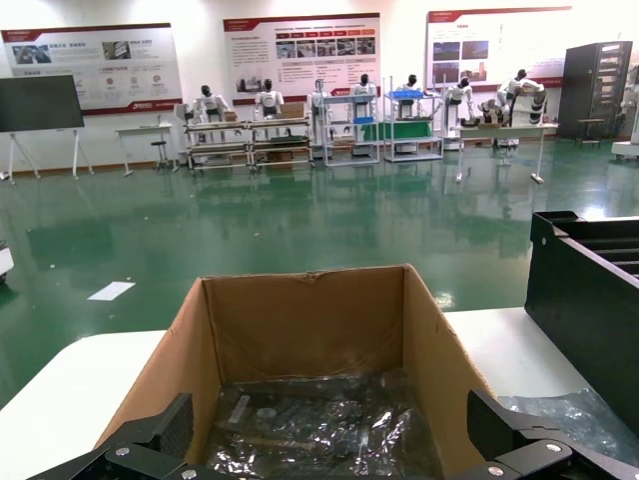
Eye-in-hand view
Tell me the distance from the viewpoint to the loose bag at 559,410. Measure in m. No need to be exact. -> It's roughly 0.43 meters from the lens.
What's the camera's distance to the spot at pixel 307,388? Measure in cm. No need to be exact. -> 46 centimeters from the camera.
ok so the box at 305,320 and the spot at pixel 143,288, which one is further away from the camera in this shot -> The spot at pixel 143,288, it's more distant.
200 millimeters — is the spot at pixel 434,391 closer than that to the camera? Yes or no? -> No.
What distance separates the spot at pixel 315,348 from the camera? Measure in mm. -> Estimated at 472 millimeters.
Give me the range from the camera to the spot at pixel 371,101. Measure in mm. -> Maybe 5920 millimeters.
